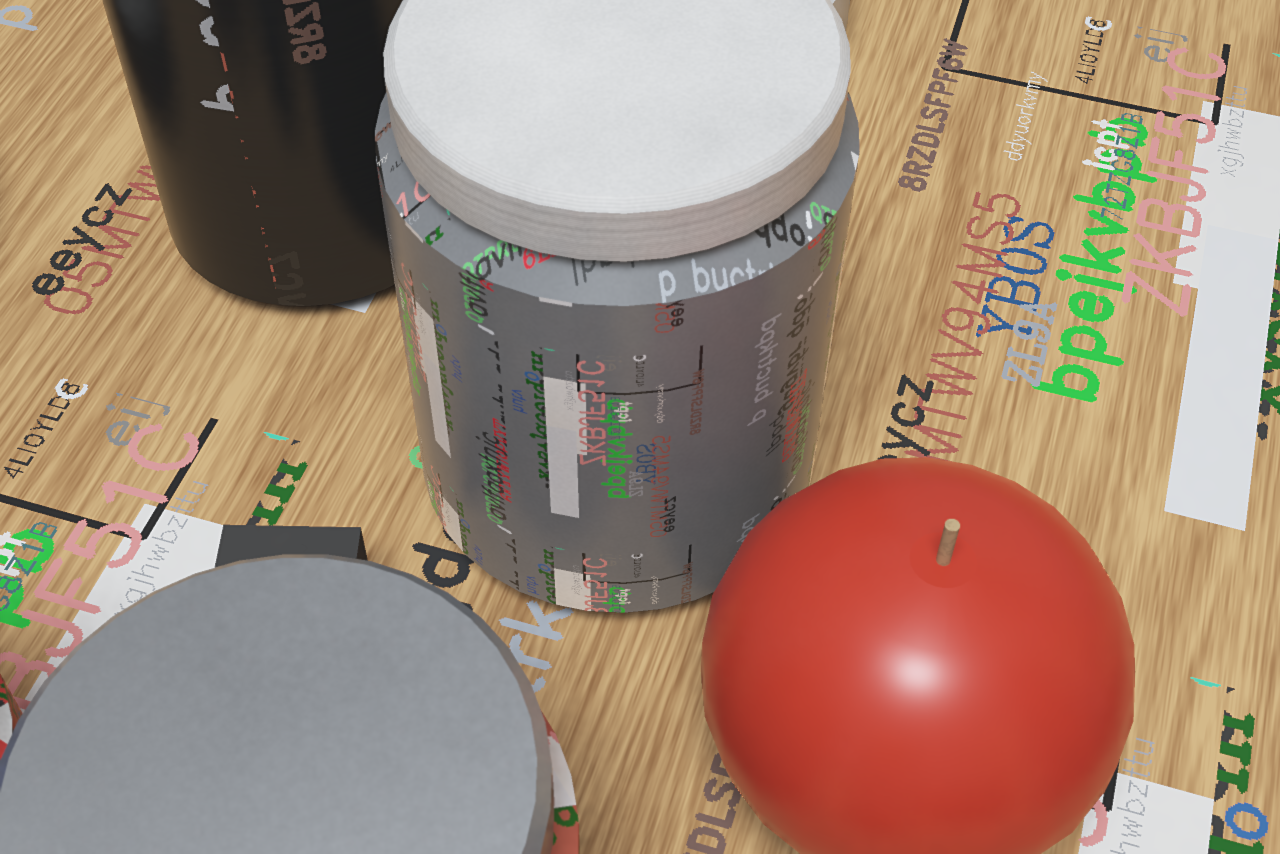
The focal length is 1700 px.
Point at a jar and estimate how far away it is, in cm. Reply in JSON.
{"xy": [615, 276], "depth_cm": 28.4}
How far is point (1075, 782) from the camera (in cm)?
28.7
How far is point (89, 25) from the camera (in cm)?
48.7
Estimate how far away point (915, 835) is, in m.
0.285
